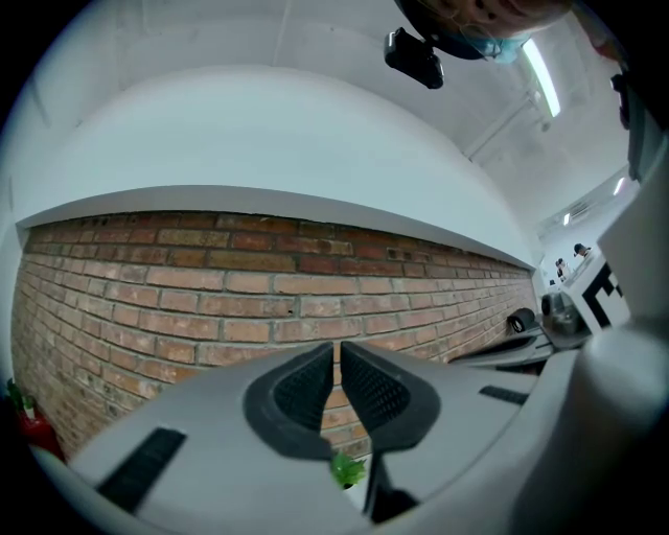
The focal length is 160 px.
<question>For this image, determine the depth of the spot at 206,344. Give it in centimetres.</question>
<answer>27.5</answer>
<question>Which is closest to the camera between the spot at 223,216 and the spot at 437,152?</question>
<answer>spot at 223,216</answer>
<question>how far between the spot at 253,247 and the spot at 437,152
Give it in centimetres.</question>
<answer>124.3</answer>
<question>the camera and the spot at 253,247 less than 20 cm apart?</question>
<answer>No</answer>
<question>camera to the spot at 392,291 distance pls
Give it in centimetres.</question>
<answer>48.0</answer>
